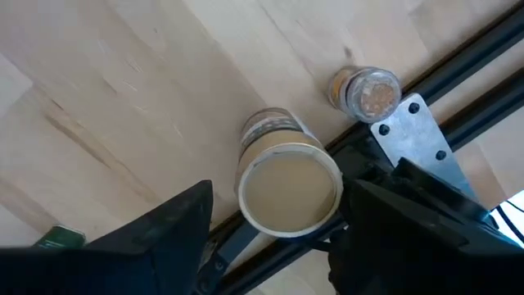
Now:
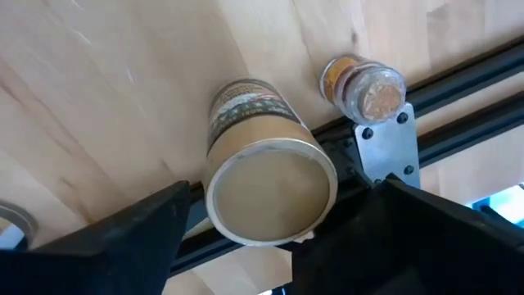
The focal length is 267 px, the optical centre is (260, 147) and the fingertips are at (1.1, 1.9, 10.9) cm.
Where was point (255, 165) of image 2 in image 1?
[268, 169]
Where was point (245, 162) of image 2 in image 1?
[260, 168]
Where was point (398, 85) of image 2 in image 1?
[388, 81]
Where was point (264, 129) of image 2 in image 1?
[270, 141]
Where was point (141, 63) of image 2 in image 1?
[182, 117]
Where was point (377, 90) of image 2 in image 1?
[369, 90]
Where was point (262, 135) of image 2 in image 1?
[268, 145]
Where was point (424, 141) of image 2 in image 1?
[450, 124]
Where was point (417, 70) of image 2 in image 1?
[419, 63]
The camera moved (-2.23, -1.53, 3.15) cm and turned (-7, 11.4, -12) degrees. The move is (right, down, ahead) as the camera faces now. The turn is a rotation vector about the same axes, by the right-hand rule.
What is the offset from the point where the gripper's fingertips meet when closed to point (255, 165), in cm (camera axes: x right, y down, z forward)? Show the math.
Same point in image 1: (268, 169)
Lens distortion: small
With the camera's turn undone = (268, 169) rotated by (7, -11.4, 12) degrees = (213, 132)
Parallax in x = 213 - 255 = -42 px
Pixels from centre = 213 - 260 = -47 px
Depth = (focal length · move right - pixels from centre · move ahead) / parallax = (267 · (-2.23) - (-47) · 3.15) / (-42) = (-595.41 - (-148.05)) / (-42) = -447.36 / (-42) = 10.7 cm
Right of the camera = (x - centre x) · depth / focal length = (255 - 260) · 10.7 / 267 = -0.2 cm
Down from the camera = (y - centre y) · depth / focal length = (165 - 147) · 10.7 / 267 = 0.7 cm
Offset = (right, down, depth) - fingertips = (-0.2, 0.7, 10.7) - (1.1, 1.9, 10.9) = (-1.3, -1.2, -0.2) cm
Between the fingers? maybe
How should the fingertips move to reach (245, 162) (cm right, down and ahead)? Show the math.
Same point in image 1: (260, 168)
Lens distortion: small
With the camera's turn undone = (260, 168) rotated by (7, -11.4, 12) degrees = (206, 129)
Parallax in x = 206 - 245 = -39 px
Pixels from centre = 206 - 260 = -54 px
Depth = (focal length · move right - pixels from centre · move ahead) / parallax = (267 · (-2.23) - (-54) · 3.15) / (-39) = (-595.41 - (-170.1)) / (-39) = -425.31 / (-39) = 10.9 cm
Right of the camera = (x - centre x) · depth / focal length = (245 - 260) · 10.9 / 267 = -0.6 cm
Down from the camera = (y - centre y) · depth / focal length = (162 - 147) · 10.9 / 267 = 0.6 cm
Offset = (right, down, depth) - fingertips = (-0.6, 0.6, 10.9) - (1.1, 1.9, 10.9) = (-1.7, -1.3, 0.0) cm
Between the fingers? maybe
